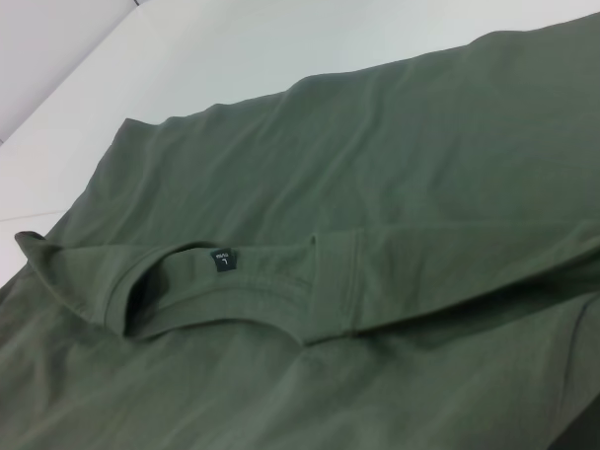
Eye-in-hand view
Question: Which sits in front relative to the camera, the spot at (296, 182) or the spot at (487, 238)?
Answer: the spot at (487, 238)

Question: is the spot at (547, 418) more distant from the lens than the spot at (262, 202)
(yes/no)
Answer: no

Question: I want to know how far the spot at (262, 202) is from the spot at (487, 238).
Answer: 19.3 centimeters

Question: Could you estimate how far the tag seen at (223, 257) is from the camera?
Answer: 42.4 centimeters

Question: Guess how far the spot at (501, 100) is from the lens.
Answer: 41.6 centimeters

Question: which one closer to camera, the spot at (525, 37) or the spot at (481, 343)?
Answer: the spot at (481, 343)

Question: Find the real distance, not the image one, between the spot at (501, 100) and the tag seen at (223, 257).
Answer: 22.3 centimeters

